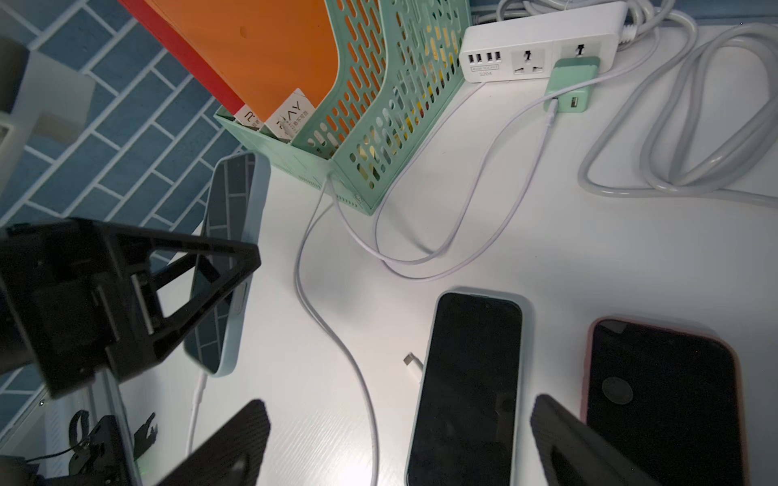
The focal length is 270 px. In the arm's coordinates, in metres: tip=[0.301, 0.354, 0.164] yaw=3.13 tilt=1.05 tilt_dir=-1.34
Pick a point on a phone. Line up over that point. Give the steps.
Phone: pixel (463, 442)
Spot straight below the gripper: (466, 419)
Offset right in the picture ~ -0.004 m
Offset up in the picture ~ -0.015 m
Picture right, in the arm's axes = (cos(yaw), sin(yaw)) = (cos(3.13), sin(3.13)) = (-1.000, 0.012)
Picture up, in the arm's axes = (-sin(yaw), cos(yaw)) = (-0.012, -1.000)
Move = offset right * picture right + offset up * picture up = -0.004 * (-1.000, 0.012) + (-0.015) * (-0.012, -1.000) = (0.004, 0.015) m
New position = tip + move = (0.301, 0.354) + (0.004, 0.015) = (0.305, 0.369) m
Length of the move = sqrt(0.004**2 + 0.015**2) = 0.016 m
Already lined up (within 0.02 m)? 0.016 < 0.02, so yes
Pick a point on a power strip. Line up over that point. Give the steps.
Power strip: pixel (509, 49)
Spot straight below the gripper: (466, 419)
Offset right in the picture ~ 0.099 m
Offset up in the picture ~ 0.331 m
Picture right, in the arm's axes = (cos(yaw), sin(yaw)) = (cos(3.13), sin(3.13)) = (-1.000, 0.012)
Picture up, in the arm's axes = (-sin(yaw), cos(yaw)) = (-0.012, -1.000)
Move = offset right * picture right + offset up * picture up = 0.099 * (-1.000, 0.012) + 0.331 * (-0.012, -1.000) = (-0.103, -0.330) m
New position = tip + move = (0.301, 0.354) + (-0.103, -0.330) = (0.198, 0.024) m
Length of the move = sqrt((-0.103)**2 + (-0.330)**2) = 0.346 m
Already lined up (within 0.02 m)? 0.346 >= 0.02, so no
